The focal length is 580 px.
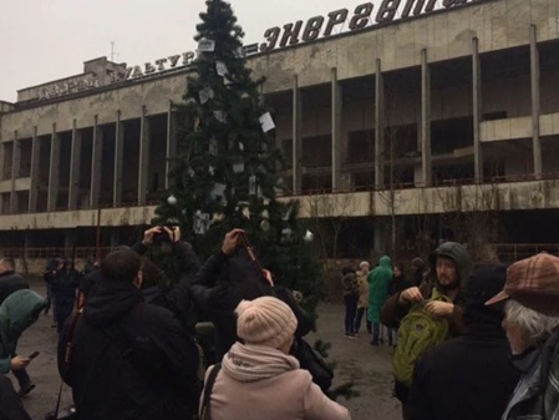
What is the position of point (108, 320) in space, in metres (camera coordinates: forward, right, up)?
(3.26, -0.94, -0.61)

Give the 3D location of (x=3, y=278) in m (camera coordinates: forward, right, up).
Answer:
(7.82, -3.63, -0.89)

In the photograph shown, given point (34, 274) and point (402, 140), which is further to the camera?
point (34, 274)

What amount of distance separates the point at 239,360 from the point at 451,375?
96 centimetres

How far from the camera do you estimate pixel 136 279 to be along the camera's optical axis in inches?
135

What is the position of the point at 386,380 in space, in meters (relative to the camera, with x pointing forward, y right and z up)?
(9.72, 1.80, -2.86)

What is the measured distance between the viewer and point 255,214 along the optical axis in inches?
218

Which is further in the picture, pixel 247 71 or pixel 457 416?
pixel 247 71

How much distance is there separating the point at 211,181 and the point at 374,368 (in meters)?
6.44

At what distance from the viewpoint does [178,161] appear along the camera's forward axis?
5.84m

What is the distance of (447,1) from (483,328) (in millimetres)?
31321

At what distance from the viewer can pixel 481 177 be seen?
28.6 metres

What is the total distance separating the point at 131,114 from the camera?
142ft

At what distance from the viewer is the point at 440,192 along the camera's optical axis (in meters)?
28.5

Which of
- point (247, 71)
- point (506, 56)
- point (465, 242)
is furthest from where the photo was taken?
point (506, 56)

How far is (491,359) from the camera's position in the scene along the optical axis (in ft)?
8.42

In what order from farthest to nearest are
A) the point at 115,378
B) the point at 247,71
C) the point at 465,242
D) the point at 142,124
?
the point at 142,124 > the point at 465,242 > the point at 247,71 > the point at 115,378

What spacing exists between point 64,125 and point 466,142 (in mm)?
32154

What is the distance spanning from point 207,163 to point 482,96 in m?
31.7

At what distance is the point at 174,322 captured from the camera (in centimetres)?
336

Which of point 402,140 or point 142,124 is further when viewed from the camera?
point 142,124

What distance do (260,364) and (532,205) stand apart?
26.6 meters

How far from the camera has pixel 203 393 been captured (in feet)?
9.92
